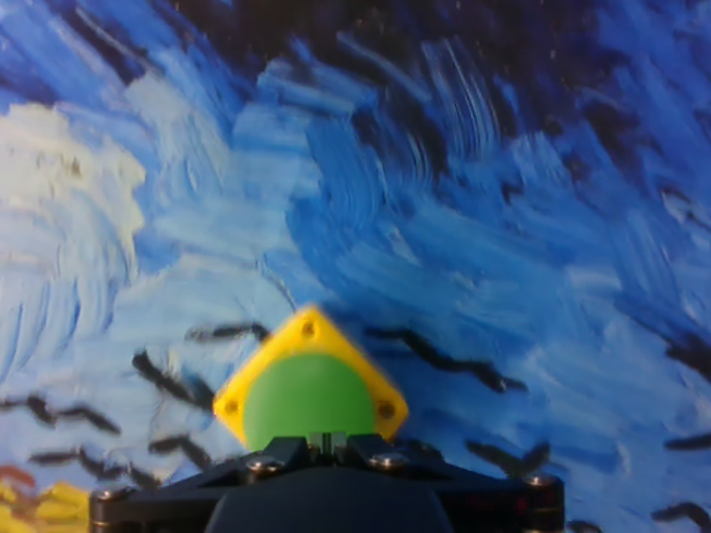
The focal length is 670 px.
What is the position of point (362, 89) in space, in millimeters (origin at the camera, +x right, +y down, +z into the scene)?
(4, -95, 358)

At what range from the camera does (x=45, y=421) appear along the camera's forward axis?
0.36 m

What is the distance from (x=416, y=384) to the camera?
360 mm

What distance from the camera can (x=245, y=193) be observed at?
1.181 feet

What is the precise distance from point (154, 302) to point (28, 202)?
0.288ft

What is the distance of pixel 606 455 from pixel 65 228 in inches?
12.36

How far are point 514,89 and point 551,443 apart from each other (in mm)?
189

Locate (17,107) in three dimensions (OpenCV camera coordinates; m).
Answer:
(-0.184, -0.087, 0.360)

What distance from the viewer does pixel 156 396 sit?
36.2 cm

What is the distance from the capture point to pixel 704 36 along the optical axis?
0.36m

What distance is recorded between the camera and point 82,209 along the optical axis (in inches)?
14.20

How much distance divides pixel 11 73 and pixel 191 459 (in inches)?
9.12

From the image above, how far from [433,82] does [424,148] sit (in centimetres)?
3.6

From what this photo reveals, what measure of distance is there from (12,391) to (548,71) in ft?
1.10

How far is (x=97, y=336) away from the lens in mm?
361

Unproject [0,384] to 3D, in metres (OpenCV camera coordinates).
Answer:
(-0.193, 0.064, 0.362)

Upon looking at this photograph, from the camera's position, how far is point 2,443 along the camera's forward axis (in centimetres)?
36.2

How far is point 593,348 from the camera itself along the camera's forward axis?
35.9cm
